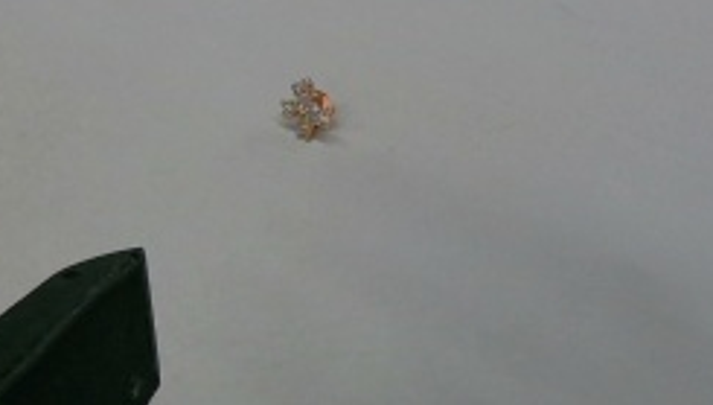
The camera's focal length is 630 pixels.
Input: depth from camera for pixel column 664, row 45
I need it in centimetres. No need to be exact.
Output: Around 23 cm
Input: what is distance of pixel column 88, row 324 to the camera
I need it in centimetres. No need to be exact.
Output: Around 7 cm
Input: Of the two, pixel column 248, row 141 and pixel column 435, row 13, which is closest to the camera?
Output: Pixel column 248, row 141
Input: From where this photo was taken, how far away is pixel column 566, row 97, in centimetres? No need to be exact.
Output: Around 21 cm
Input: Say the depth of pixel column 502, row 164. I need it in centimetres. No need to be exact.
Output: Around 19 cm
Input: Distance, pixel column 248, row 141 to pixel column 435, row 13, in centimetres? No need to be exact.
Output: Around 9 cm
